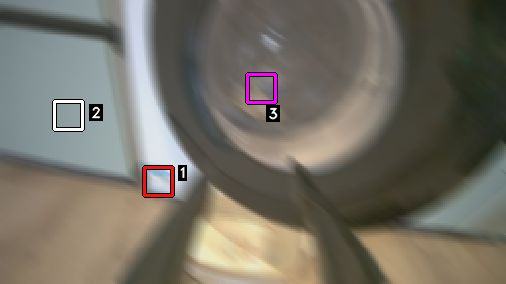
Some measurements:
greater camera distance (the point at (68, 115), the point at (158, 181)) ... point at (158, 181)
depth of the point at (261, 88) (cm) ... 42.1
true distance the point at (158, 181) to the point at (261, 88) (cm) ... 41.3
